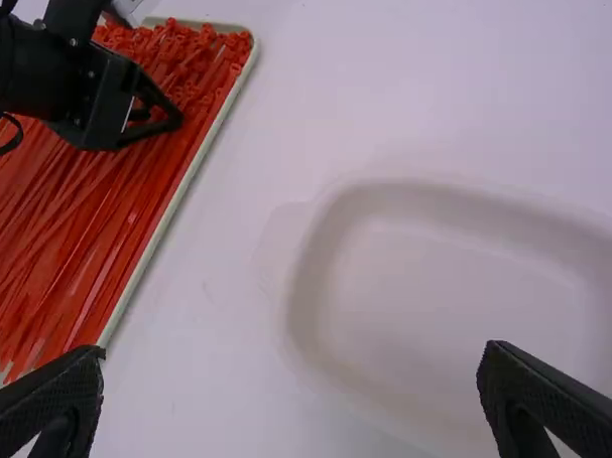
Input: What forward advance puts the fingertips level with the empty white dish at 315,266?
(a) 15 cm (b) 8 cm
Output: a
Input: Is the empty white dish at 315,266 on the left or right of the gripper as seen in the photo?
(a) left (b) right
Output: b
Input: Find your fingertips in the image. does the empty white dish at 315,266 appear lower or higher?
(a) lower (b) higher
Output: b
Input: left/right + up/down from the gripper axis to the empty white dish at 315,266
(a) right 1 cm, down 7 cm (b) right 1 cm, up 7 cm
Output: a
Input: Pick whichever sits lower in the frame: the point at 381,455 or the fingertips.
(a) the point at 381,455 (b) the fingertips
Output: a
